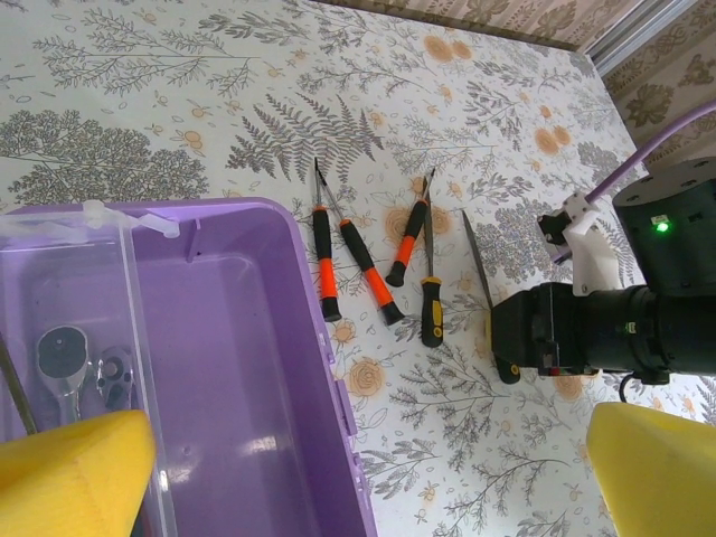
**whats the distance to the lilac case at pixel (247,368) from the gripper fingers
Report lengths in inches. Reply in plain English.**
Measured from the fingertips, the lilac case at pixel (247,368) is 8.6 inches away.

